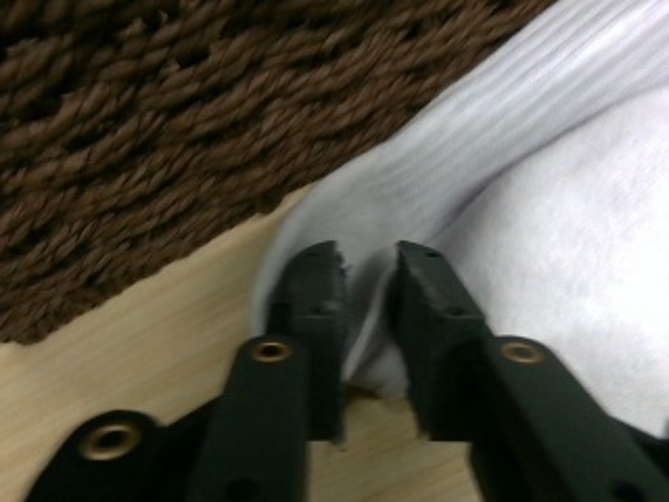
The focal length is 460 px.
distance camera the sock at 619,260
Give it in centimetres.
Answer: Approximately 9.9 centimetres.
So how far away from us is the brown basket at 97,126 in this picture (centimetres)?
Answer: Approximately 8.8 centimetres.
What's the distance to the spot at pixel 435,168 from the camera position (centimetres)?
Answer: Approximately 10.8 centimetres.
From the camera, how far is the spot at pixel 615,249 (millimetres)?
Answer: Approximately 99 millimetres.
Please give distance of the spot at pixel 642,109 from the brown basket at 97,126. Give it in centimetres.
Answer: Approximately 11.7 centimetres.
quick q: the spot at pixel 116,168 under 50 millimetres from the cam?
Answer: Nope.
